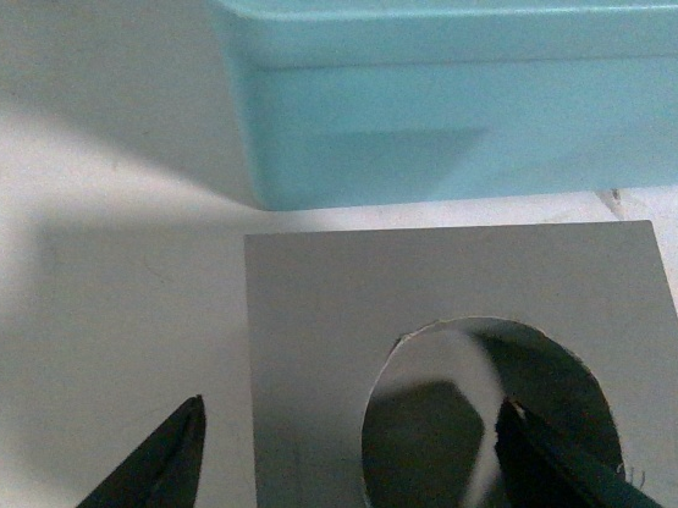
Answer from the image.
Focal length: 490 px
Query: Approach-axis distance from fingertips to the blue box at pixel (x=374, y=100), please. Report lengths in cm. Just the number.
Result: 4.7
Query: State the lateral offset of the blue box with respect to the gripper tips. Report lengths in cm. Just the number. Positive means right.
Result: +1.0
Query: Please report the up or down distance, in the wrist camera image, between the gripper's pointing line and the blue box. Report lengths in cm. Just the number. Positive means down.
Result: -5.3
